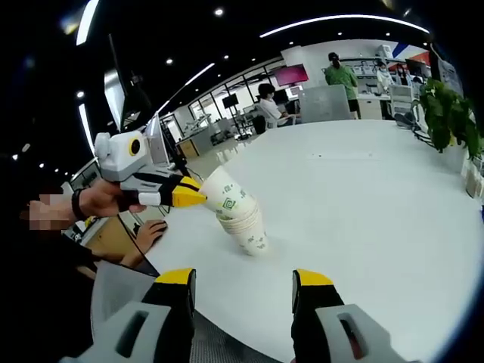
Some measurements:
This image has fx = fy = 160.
What would the paper cup at pixel (228, 200) measure tip to tip (mm)? No need to be exact.
Answer: 79
How far should the jaws open to grab the paper cup at pixel (228, 200) (mm)? No need to be exact.
Answer: 54
Estimate the camera's range to the paper cup at pixel (228, 200). (Unit: mm) No need to be exact.
Answer: 233
